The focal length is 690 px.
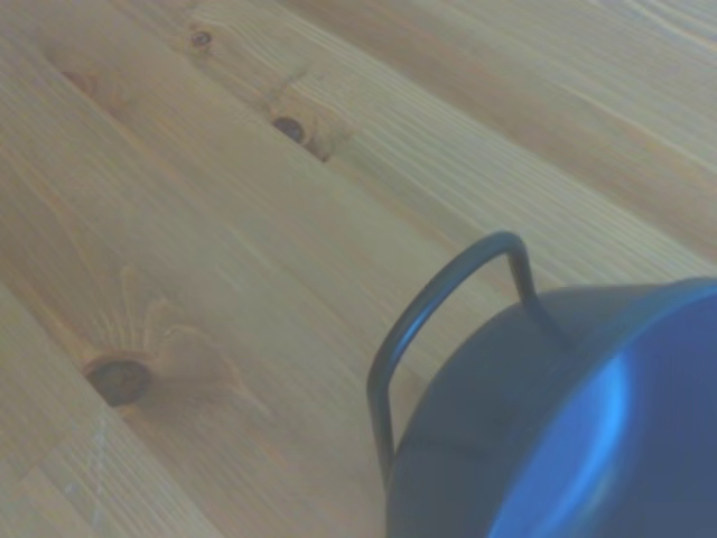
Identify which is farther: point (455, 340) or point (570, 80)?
point (570, 80)

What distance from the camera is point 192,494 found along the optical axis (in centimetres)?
26.2

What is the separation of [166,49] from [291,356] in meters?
0.187

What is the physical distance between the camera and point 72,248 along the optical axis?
0.320 meters

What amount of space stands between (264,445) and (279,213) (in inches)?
4.01

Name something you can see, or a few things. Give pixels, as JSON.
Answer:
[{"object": "metal pot", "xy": [443, 298]}]

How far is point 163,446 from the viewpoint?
10.70 inches

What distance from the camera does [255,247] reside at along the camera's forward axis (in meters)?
0.302

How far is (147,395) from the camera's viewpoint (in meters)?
0.282

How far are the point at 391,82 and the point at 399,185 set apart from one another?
0.187 ft

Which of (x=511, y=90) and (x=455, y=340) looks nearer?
(x=455, y=340)

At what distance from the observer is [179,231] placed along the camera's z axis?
0.313 meters

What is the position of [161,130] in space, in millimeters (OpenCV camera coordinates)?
(-95, -70, 339)

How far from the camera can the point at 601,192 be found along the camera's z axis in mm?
283

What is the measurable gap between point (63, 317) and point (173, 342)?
0.055m

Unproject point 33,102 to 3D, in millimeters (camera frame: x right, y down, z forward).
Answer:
(-168, -89, 362)

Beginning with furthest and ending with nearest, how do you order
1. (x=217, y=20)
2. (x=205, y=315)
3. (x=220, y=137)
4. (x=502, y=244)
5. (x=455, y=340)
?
(x=217, y=20), (x=220, y=137), (x=205, y=315), (x=455, y=340), (x=502, y=244)

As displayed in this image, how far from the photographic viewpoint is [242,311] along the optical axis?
290 millimetres
